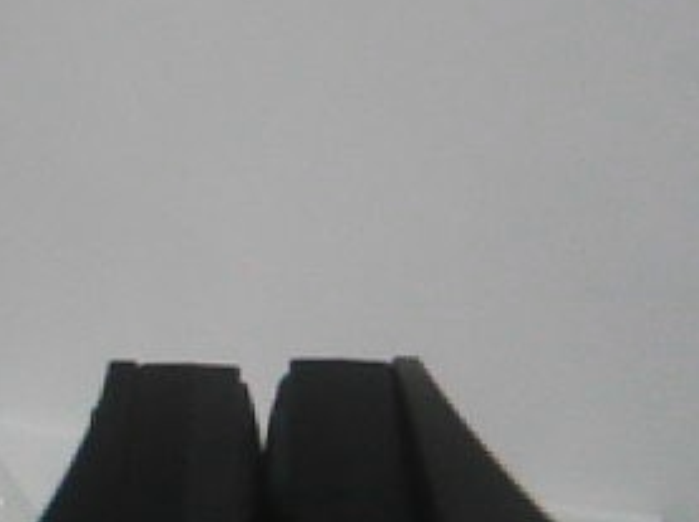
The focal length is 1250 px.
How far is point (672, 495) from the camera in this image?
0.760m

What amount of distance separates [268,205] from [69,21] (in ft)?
0.561

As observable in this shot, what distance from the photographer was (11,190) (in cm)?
81.0

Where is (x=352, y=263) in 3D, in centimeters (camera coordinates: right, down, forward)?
(0.1, 0.1, 76.6)

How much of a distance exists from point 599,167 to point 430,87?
0.105 meters

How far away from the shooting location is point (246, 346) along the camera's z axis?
802mm

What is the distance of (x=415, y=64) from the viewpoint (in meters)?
0.717

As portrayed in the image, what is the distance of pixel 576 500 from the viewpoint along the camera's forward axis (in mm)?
777

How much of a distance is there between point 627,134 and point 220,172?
24.3 cm

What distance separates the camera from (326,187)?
75.5 centimetres

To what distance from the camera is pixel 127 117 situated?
2.536 ft

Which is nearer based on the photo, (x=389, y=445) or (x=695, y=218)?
(x=389, y=445)

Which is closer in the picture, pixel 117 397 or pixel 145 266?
pixel 117 397

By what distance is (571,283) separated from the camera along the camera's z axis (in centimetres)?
73.4

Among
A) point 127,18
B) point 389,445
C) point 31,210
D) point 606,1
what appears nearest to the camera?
point 389,445

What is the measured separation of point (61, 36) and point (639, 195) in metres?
0.362

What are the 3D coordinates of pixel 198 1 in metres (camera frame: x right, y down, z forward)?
(-0.091, -0.157, 0.737)

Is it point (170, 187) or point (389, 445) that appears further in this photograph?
point (170, 187)

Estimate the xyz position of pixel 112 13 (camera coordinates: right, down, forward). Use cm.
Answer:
(-14.7, -15.3, 75.3)

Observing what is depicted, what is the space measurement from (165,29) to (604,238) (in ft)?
0.942

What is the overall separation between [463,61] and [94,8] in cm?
23.1

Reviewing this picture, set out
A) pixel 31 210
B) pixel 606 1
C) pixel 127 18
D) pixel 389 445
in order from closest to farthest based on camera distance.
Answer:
pixel 389 445 → pixel 606 1 → pixel 127 18 → pixel 31 210

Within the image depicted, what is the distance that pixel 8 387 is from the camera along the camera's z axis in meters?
0.860
